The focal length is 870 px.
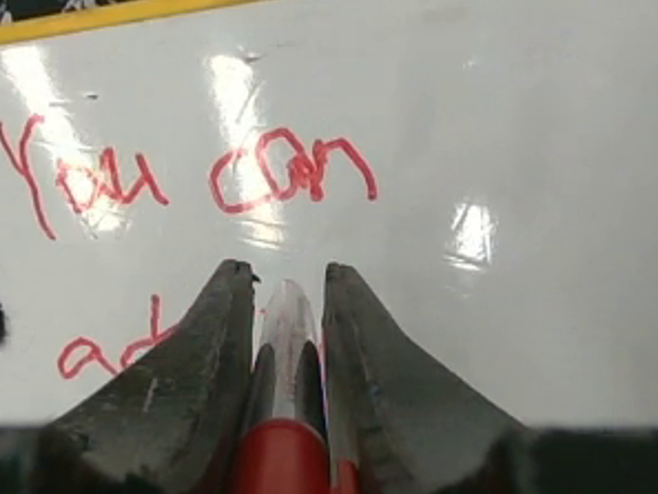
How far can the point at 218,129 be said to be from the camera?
0.236 m

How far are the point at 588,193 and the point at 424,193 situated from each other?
0.133 feet

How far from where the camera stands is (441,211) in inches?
8.86

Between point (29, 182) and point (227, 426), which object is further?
point (29, 182)

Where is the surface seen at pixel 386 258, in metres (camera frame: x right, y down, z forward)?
(0.015, 0.003, 0.233)

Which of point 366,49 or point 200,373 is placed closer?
point 200,373

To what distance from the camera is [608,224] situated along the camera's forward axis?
21.4 centimetres

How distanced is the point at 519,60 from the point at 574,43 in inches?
0.53

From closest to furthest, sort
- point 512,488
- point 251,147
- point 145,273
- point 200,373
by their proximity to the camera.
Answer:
point 512,488
point 200,373
point 251,147
point 145,273

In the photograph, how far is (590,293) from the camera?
220mm

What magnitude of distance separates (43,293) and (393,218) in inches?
4.55

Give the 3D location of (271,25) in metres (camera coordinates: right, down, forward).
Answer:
(-0.015, -0.058, 0.222)

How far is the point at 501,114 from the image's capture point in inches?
8.38

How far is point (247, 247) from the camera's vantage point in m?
0.244

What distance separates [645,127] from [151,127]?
13.0 centimetres

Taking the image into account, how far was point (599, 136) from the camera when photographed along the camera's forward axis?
208mm

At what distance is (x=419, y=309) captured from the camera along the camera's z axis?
235 millimetres

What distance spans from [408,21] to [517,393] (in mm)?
101

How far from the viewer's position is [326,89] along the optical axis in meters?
0.224

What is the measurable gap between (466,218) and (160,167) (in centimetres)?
8.7

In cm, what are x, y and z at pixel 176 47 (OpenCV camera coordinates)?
(-4.2, -5.4, 23.2)

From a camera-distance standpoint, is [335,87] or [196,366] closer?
[196,366]

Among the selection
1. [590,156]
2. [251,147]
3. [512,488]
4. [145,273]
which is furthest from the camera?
[145,273]
